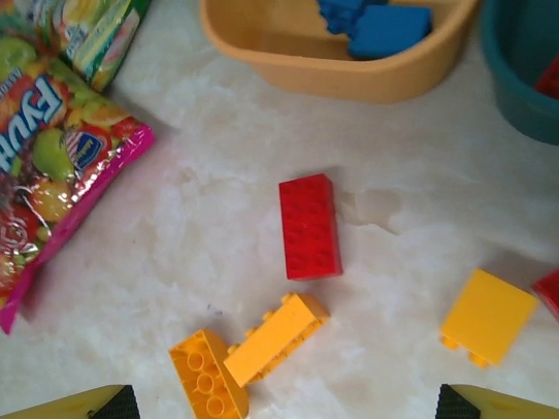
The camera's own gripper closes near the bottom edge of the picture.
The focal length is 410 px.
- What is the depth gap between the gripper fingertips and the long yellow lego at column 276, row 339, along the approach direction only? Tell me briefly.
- Approx. 12.3 cm.
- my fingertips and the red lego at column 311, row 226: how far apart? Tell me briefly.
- 16.8 cm, roughly.
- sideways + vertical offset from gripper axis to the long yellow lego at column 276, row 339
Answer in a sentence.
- It's 0.5 cm left and 7.7 cm down in the gripper's frame.
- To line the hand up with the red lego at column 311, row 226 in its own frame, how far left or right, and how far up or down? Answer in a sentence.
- The alignment correction needed for the red lego at column 311, row 226 in the tool frame is 1.6 cm right and 2.3 cm down.
